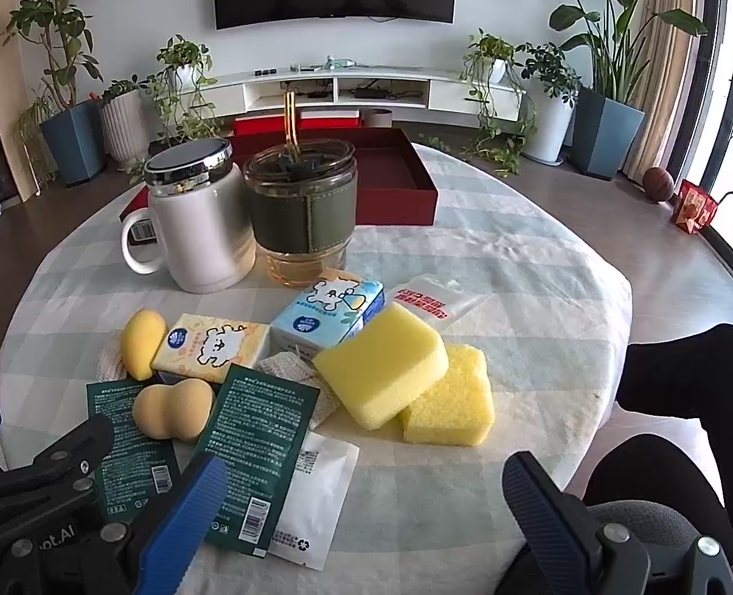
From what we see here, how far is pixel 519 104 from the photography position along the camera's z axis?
1.733 meters

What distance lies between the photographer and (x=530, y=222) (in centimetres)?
42.5

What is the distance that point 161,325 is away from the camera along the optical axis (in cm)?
24.6

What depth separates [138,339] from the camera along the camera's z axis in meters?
0.229

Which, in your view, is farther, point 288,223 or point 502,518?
point 288,223

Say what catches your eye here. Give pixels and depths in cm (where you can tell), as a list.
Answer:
- blue tissue pack [329,311]: 25.7 cm
- white sachet [317,499]: 17.6 cm
- red tray [393,180]

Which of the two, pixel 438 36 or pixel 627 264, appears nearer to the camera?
pixel 627 264

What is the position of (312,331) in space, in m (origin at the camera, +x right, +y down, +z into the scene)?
(-0.036, 0.022, 0.244)

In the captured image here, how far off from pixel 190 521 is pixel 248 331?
0.176m

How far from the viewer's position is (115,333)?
0.858 ft

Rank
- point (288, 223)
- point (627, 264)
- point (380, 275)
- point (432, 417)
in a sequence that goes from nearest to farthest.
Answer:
point (432, 417) < point (288, 223) < point (380, 275) < point (627, 264)

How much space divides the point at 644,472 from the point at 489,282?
0.749 ft

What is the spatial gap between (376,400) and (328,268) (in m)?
0.135

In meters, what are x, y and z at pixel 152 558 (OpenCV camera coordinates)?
(-0.046, 0.053, 0.054)

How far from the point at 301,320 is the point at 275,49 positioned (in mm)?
2172

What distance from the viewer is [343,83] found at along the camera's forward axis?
187.5cm

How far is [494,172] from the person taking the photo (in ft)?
5.597

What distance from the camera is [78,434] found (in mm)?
120
